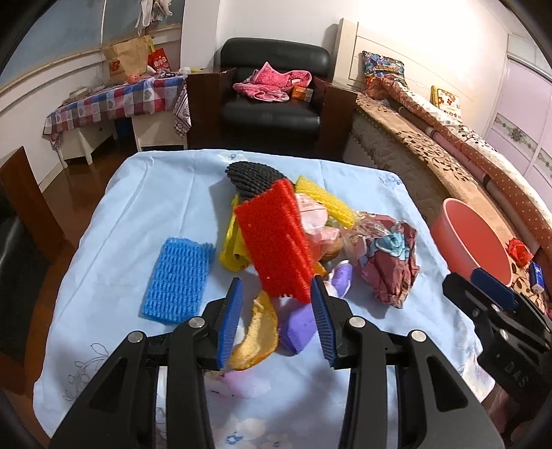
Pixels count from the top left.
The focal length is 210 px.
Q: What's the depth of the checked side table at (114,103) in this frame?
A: 82 centimeters
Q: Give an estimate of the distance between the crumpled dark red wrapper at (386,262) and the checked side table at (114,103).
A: 146 centimeters
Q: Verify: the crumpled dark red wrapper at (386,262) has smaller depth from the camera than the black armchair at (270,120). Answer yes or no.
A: yes
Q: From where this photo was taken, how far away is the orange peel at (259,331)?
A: 16 centimeters
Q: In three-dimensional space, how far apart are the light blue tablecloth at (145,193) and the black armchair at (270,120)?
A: 91 centimeters
